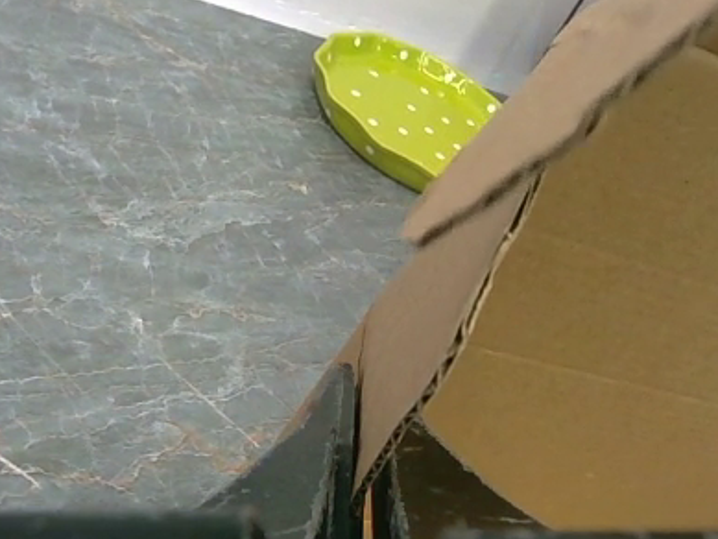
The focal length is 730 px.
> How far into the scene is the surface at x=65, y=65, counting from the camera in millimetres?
437 mm, roughly.
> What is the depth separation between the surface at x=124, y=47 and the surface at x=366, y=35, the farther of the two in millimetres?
My estimate is 124 mm.
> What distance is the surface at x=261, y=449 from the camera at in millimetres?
I'd estimate 310 mm.
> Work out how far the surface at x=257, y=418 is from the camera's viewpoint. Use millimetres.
Approximately 321 mm.
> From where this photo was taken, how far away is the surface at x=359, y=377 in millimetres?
About 132 mm.
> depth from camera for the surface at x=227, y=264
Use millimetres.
That's 380 mm.
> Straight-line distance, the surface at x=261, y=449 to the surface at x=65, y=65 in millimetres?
~271 mm
